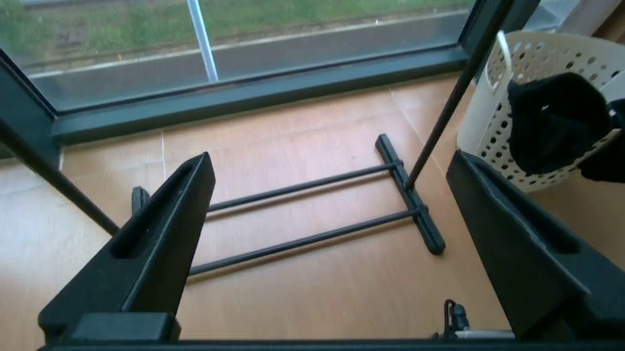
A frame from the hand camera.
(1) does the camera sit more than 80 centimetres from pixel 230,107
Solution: yes
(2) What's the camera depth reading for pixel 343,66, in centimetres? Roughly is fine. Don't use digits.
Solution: one hundred fourteen centimetres
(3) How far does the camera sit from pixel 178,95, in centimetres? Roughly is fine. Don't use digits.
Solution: one hundred one centimetres
